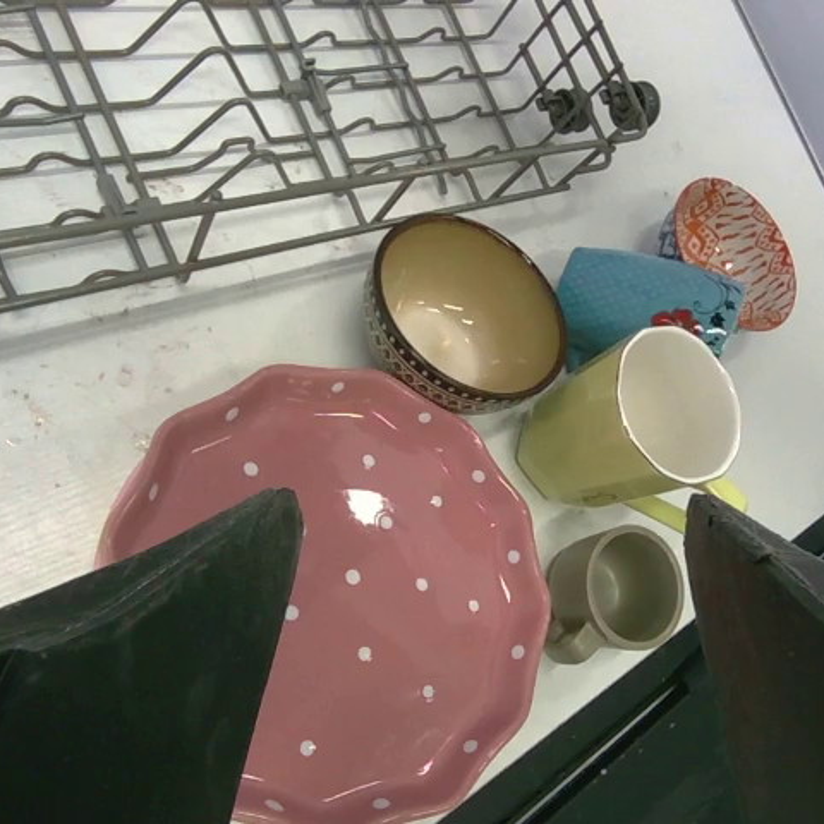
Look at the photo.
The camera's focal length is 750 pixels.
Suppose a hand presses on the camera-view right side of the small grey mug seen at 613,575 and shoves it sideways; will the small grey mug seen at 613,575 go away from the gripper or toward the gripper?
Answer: Toward the gripper.
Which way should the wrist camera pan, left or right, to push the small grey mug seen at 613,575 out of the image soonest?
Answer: Left.
